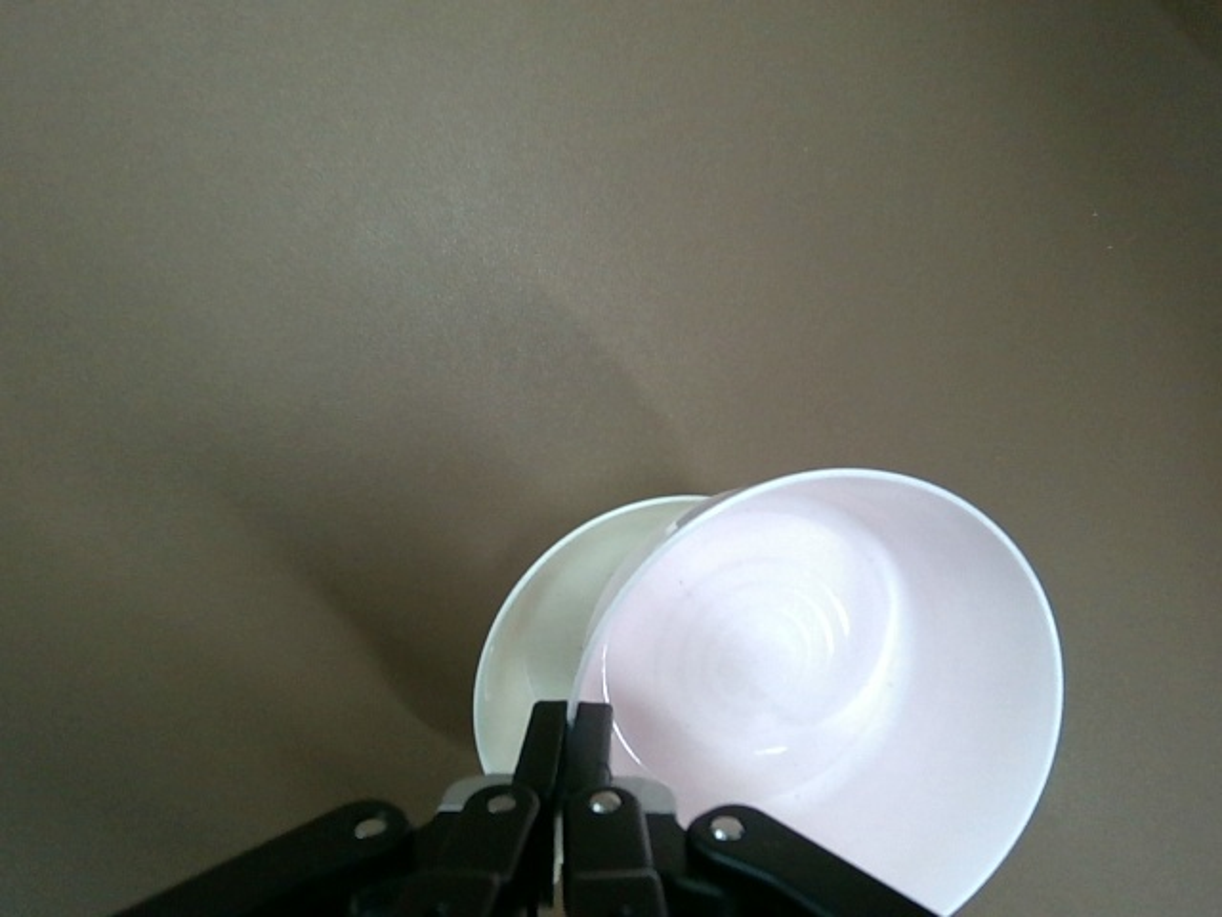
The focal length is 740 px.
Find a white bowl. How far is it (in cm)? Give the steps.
Location: (545, 631)
Opposite edges: (476, 738), (636, 503)
Span in the image = √((636 - 476)² + (738 - 503)²) = 284 px
Actual span ≈ 9.1 cm
Distance from the camera = focal length × actual span / span in the image = 740 × 9.1 / 284 = 23.7 cm
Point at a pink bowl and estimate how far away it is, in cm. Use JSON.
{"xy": [841, 669], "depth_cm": 20.2}
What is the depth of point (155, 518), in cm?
22.5
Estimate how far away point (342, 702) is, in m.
0.240
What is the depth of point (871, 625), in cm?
20.0
